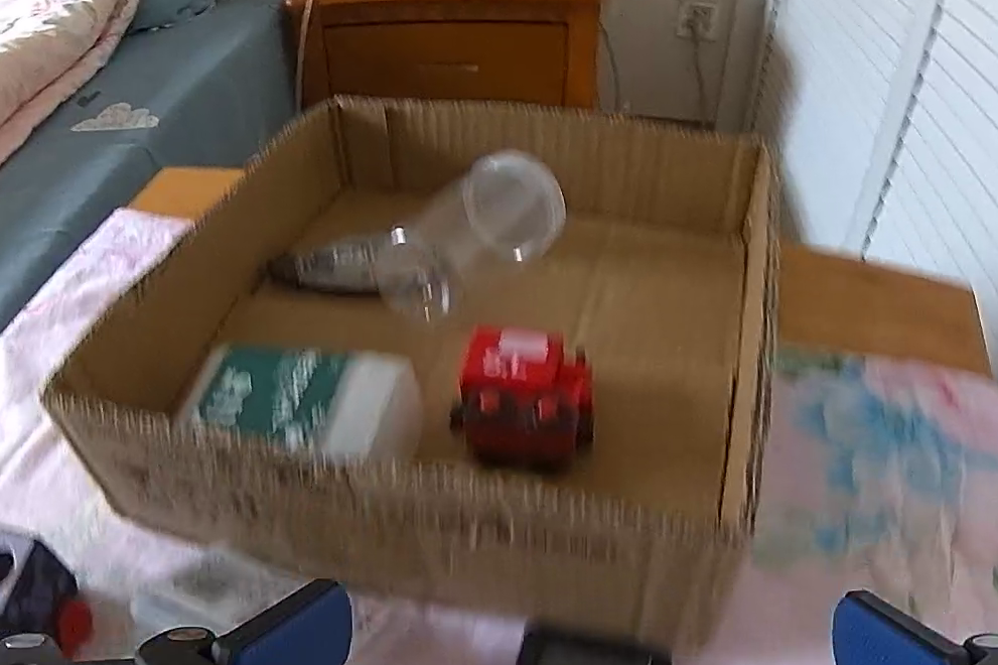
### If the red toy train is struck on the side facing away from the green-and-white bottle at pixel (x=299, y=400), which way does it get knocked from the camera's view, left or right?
left

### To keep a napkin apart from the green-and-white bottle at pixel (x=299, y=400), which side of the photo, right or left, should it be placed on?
right

